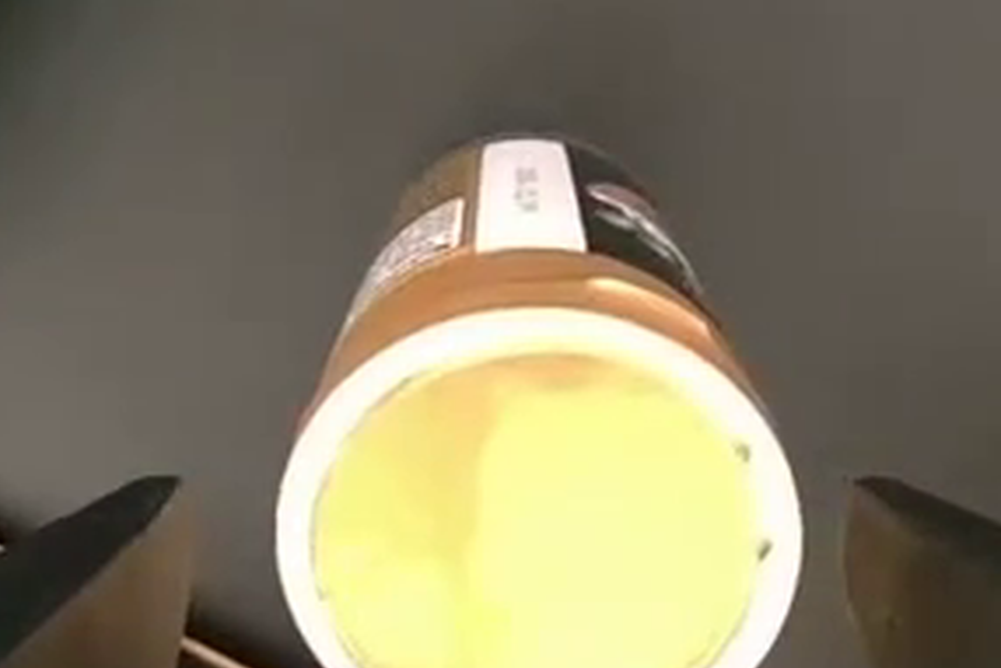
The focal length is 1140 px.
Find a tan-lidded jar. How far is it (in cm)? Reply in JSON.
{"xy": [533, 512], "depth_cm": 13.5}
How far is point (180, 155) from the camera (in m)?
0.236
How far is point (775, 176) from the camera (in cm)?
22.7
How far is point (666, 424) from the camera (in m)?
0.130
